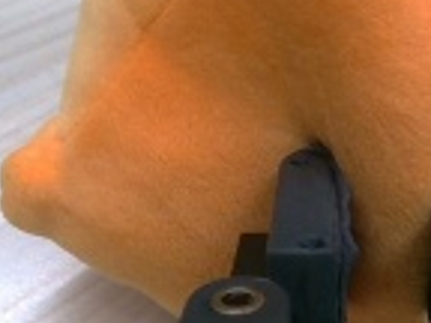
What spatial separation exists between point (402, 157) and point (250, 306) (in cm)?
3.2

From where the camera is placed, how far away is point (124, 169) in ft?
0.34

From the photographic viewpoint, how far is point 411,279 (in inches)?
3.54

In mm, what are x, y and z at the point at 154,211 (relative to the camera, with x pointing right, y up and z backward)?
(-9, -8, -103)

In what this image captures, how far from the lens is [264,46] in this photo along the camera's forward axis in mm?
90

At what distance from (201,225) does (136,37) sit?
0.097 ft

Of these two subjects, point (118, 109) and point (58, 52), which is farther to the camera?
point (58, 52)

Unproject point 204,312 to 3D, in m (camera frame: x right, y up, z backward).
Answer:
(-0.001, -0.015, -0.066)

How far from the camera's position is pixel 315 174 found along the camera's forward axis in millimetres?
89

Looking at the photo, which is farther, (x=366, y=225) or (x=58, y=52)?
(x=58, y=52)

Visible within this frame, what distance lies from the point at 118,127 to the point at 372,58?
4.1 cm

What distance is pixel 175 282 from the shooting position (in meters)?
0.10

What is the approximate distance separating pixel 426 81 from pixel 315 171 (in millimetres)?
20

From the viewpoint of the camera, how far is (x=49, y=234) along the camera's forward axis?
120 mm

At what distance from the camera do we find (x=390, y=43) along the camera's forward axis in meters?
0.08

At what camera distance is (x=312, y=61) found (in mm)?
86
